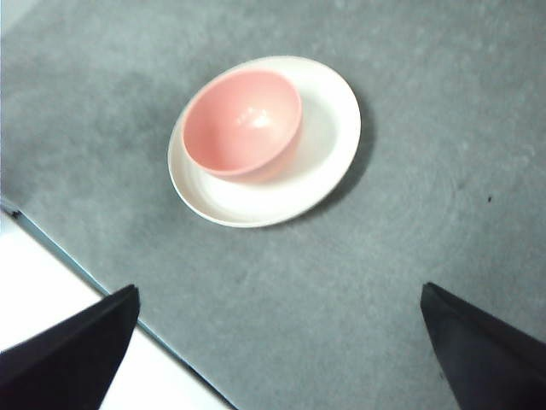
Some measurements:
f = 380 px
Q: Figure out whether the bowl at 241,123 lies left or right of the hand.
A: Going by the photo, left.
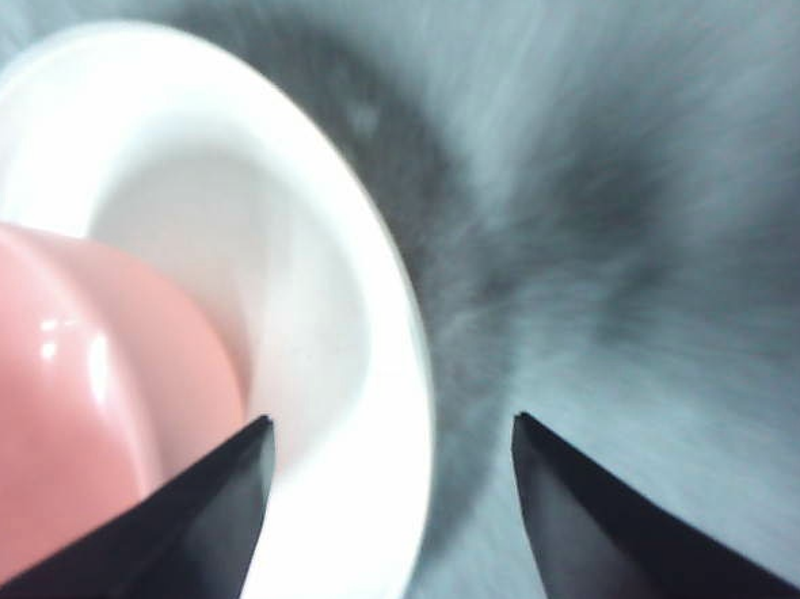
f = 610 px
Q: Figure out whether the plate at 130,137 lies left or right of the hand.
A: Going by the photo, left.
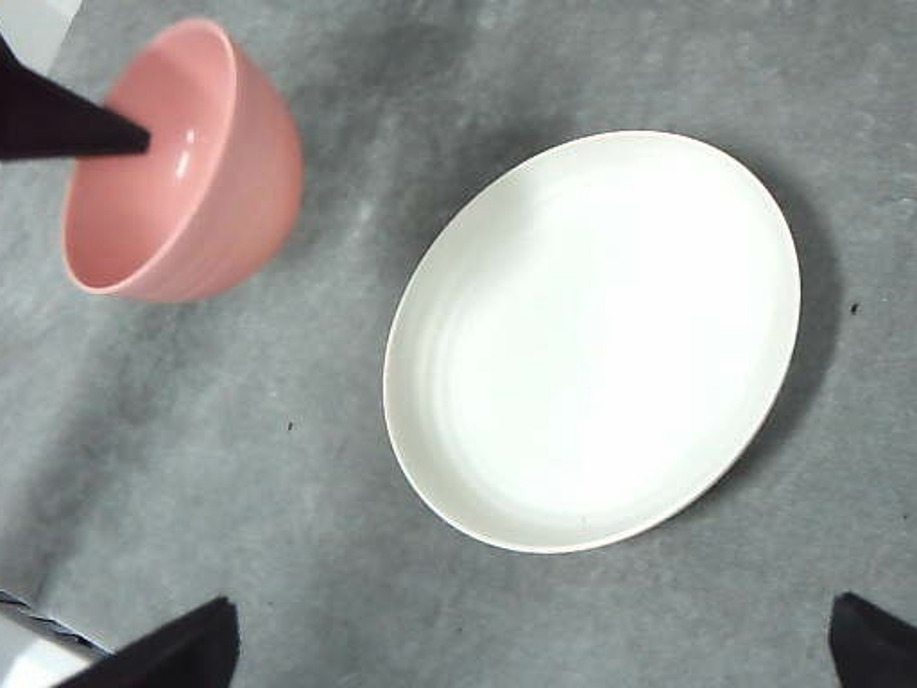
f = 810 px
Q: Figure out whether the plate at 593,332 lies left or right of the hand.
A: Going by the photo, right.
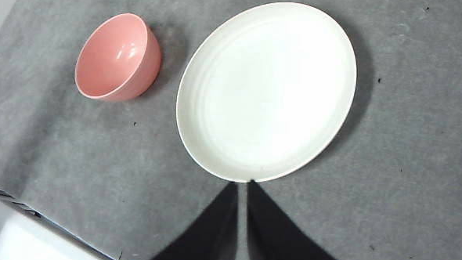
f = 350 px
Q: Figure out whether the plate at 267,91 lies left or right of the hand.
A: Going by the photo, right.
